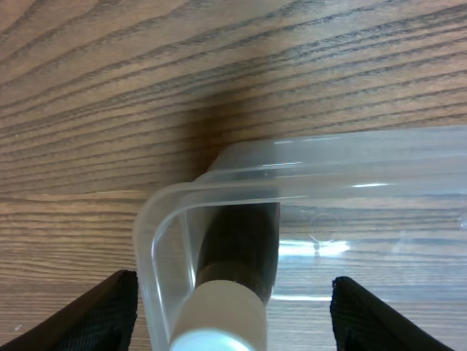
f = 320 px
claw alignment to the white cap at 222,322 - left by 2 mm, down by 5 mm
